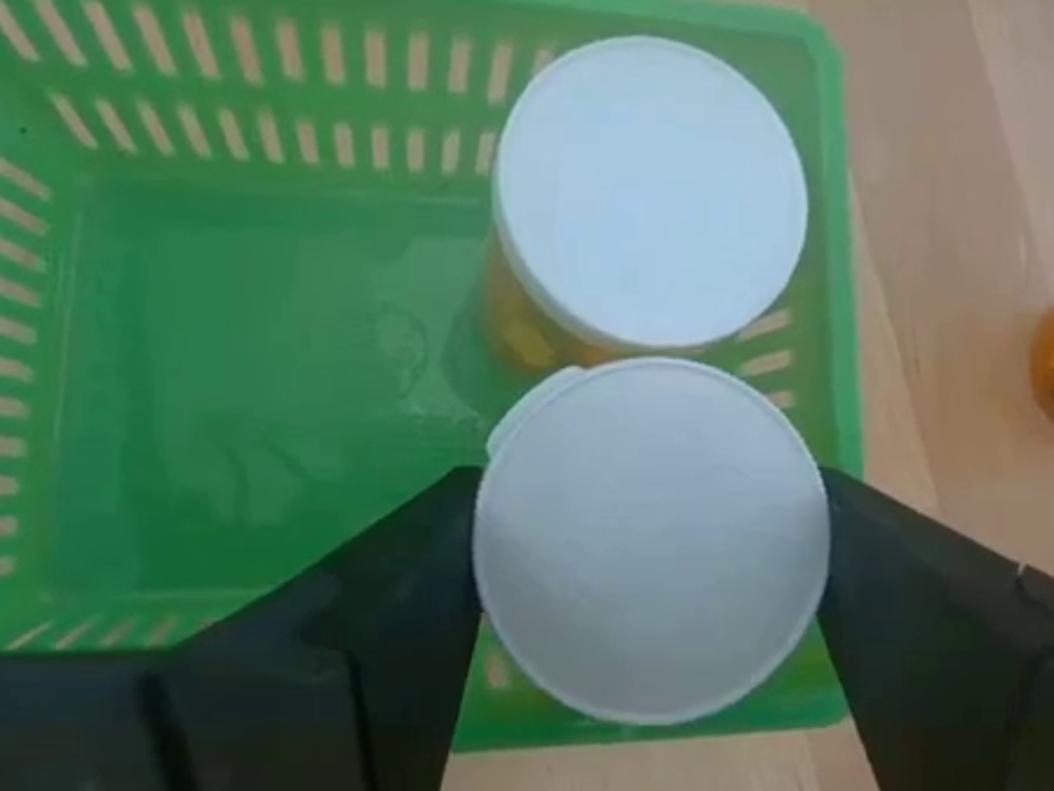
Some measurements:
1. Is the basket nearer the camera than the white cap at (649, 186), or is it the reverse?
The white cap is closest.
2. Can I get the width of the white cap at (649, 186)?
My estimate is 4.4 cm.
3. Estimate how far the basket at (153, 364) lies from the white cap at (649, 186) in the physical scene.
The distance is about 10.5 cm.
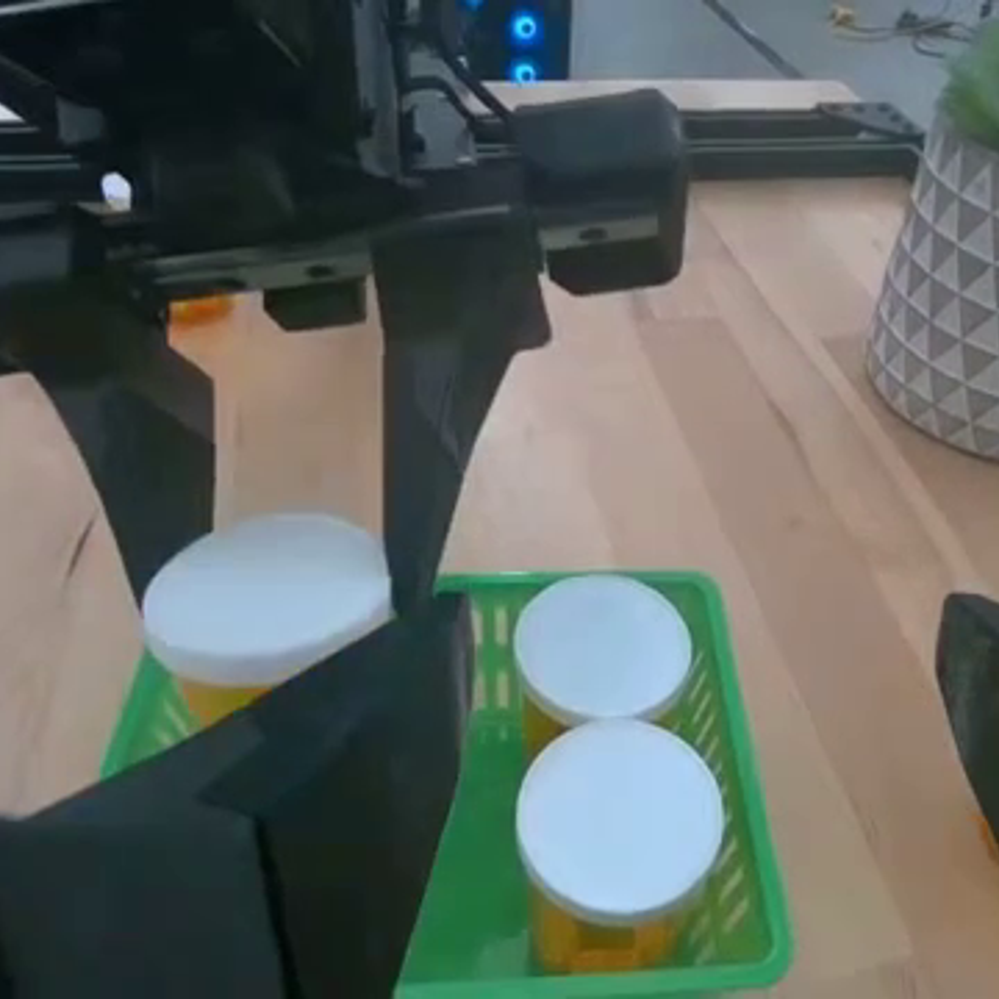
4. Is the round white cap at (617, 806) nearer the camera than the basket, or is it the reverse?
The round white cap is closest.
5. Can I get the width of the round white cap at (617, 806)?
My estimate is 4.3 cm.
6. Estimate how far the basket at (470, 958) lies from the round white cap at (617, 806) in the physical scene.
The distance is about 7.5 cm.
